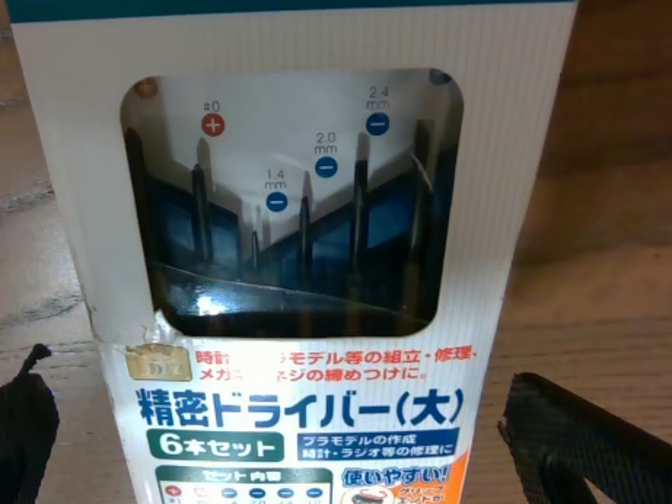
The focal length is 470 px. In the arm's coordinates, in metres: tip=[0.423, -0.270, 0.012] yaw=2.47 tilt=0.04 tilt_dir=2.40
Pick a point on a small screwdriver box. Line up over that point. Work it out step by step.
Small screwdriver box: at (295, 123)
Where the gripper would land: (274, 412)
Gap right in the picture ≈ 0.004 m
Gap up in the picture ≈ 0.056 m
Picture right, in the arm's axes = (cos(yaw), sin(yaw)) = (cos(2.47), sin(2.47)) = (-0.783, 0.622)
Picture up, in the arm's axes = (-sin(yaw), cos(yaw)) = (-0.622, -0.783)
Move = gap right × picture right + gap up × picture up = 0.004 × (-0.783, 0.622) + 0.056 × (-0.622, -0.783) = (-0.038, -0.041) m
New position = tip + move = (0.423, -0.270) + (-0.038, -0.041) = (0.385, -0.311) m
Distance to move = √((-0.038)² + (-0.041)²) = 0.056 m
Lined up before moving (within 0.02 m)? 0.056 ≥ 0.02, so no
